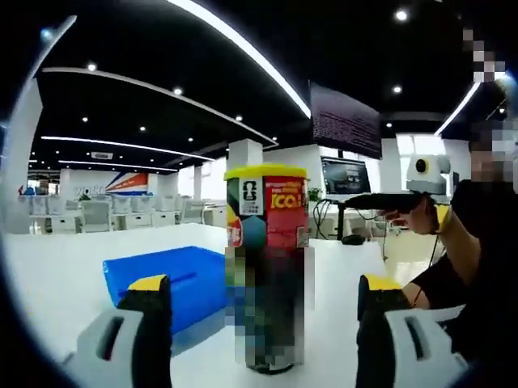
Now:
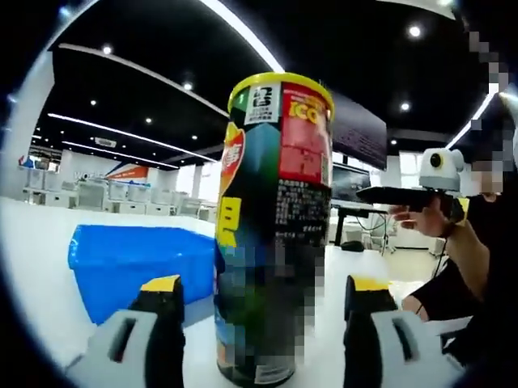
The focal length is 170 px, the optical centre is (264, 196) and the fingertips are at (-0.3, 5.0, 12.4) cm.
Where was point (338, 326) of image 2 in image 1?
[337, 316]
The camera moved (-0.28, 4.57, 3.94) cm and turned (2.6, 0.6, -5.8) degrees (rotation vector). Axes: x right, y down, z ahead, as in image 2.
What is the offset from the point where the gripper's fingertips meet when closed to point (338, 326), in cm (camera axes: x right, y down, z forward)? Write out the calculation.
Same point in image 1: (337, 316)
Lens distortion: too large to triangulate
Depth: about 14.4 cm
Right of the camera: about 8.9 cm
Down from the camera: about 15.6 cm
Offset = (right, down, depth) - fingertips = (8.9, 15.6, 14.4) - (-0.3, 5.0, 12.4) = (9.2, 10.6, 2.0) cm
Between the fingers? no
